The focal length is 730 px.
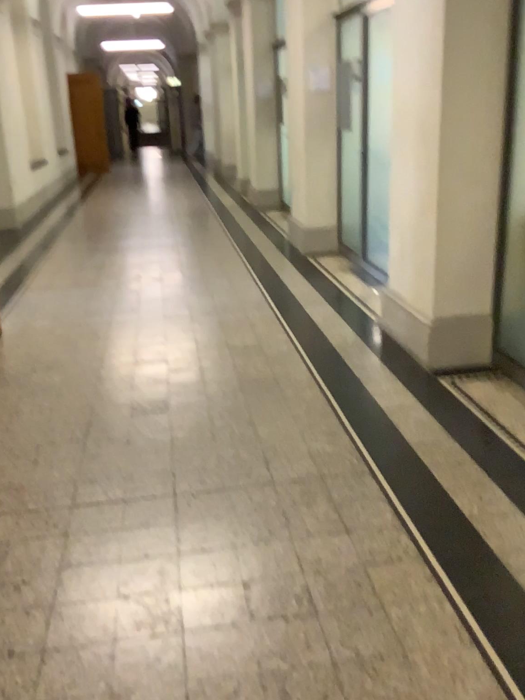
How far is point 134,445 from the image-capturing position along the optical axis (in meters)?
3.32

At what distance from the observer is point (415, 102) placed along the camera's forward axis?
12.8 feet

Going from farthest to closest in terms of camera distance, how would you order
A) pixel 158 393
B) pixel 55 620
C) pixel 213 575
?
pixel 158 393
pixel 213 575
pixel 55 620

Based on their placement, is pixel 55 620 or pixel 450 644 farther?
pixel 55 620

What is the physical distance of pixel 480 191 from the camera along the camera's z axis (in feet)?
12.6

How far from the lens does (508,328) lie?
4.03 m

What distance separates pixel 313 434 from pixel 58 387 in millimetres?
1560

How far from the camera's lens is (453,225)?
3.86 meters

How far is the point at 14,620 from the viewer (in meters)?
2.20

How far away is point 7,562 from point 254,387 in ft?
5.77

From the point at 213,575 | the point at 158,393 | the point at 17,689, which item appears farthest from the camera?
the point at 158,393

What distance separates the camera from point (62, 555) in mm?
2515

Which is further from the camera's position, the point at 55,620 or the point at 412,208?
the point at 412,208

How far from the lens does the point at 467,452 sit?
3111 millimetres

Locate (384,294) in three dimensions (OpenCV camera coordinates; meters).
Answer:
(0.83, -0.38, 4.92)

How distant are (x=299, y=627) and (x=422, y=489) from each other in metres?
0.92

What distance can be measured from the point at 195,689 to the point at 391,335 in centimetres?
308

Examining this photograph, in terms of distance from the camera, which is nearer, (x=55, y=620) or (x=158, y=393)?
(x=55, y=620)

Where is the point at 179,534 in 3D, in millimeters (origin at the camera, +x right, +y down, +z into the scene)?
(-301, 667, 2615)

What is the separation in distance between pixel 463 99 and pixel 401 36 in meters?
0.59

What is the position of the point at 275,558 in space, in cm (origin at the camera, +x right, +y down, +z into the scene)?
(4, 71, 245)

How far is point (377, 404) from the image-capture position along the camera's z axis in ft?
12.0

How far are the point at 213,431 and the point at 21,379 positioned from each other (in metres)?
1.42
